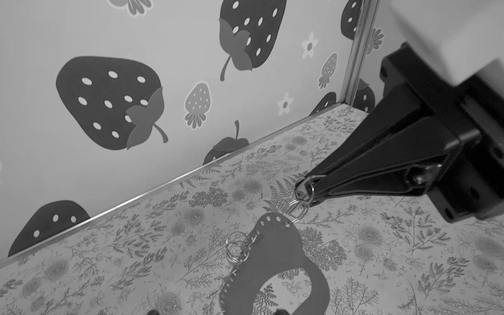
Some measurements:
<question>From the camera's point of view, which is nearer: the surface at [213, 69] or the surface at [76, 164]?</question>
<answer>the surface at [76, 164]</answer>
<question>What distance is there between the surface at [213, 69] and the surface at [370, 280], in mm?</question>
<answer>~474 mm</answer>
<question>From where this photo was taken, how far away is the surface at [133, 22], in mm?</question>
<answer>~416 mm</answer>
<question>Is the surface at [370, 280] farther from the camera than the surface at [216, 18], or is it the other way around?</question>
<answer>the surface at [216, 18]</answer>
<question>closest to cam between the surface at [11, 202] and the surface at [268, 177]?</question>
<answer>the surface at [11, 202]</answer>
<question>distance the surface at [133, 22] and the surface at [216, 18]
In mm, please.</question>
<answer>~164 mm</answer>
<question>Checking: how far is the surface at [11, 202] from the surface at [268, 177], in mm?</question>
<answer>~506 mm</answer>
